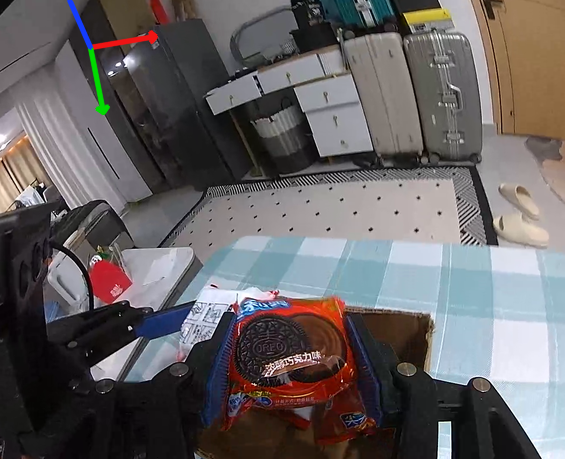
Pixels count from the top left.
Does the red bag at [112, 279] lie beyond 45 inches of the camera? no
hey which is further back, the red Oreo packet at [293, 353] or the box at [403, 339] the box
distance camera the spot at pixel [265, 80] 56.1 inches
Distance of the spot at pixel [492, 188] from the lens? 39.3 inches
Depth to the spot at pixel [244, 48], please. 66.4 inches
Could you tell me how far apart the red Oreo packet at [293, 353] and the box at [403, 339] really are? 4.9 inches
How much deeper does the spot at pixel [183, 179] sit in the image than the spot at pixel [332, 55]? 45.8 inches
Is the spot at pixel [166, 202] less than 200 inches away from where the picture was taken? yes
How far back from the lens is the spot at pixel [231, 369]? 3.4 inches
